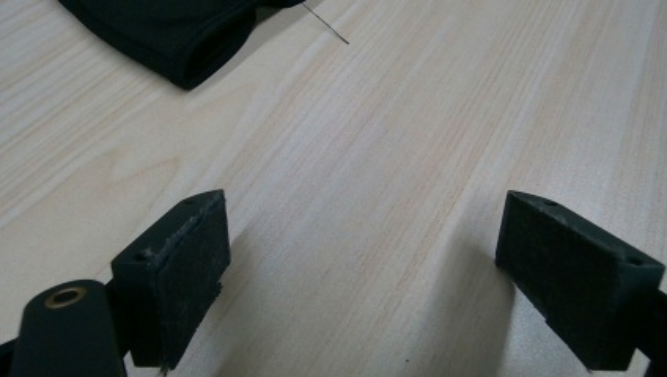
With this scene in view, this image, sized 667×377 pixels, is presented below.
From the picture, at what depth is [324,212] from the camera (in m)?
0.112

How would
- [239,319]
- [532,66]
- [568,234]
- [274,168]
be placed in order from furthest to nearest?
[532,66] > [274,168] > [239,319] > [568,234]

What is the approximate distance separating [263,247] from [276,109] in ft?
0.180

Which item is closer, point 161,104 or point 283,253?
point 283,253

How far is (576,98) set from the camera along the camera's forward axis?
135mm

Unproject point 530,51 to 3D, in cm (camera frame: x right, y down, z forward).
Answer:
(8.6, -6.0, 14.8)

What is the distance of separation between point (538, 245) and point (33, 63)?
19.5 cm

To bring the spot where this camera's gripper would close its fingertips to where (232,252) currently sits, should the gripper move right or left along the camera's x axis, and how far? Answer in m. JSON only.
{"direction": "left", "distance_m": 0.041}

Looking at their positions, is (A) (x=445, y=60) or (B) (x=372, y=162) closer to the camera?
(B) (x=372, y=162)

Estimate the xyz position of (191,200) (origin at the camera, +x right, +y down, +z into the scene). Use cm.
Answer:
(-3.5, 0.3, 8.3)

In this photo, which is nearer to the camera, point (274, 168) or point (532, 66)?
point (274, 168)

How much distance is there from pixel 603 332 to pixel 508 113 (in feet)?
0.297

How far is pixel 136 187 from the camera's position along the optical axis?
0.116 m

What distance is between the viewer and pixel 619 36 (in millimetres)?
152

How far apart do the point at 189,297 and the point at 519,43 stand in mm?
163

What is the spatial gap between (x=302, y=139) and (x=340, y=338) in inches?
2.70

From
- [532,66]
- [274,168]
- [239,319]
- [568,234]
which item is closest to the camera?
[568,234]

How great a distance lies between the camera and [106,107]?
0.131 m

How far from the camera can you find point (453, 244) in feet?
0.352

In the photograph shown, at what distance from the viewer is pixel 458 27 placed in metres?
0.154

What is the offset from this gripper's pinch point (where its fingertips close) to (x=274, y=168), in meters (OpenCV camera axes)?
(-0.030, -0.014, 0.006)

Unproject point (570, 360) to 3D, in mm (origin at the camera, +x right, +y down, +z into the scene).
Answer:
(65, 47, 92)

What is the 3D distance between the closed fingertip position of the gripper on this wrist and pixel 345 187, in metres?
0.010

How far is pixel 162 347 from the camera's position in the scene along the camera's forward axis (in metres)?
0.062

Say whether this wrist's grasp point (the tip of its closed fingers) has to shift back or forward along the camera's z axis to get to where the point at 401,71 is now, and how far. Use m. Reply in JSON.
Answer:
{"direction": "forward", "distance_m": 0.028}

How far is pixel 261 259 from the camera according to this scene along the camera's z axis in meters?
0.105

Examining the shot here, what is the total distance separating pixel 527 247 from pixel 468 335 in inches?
1.27
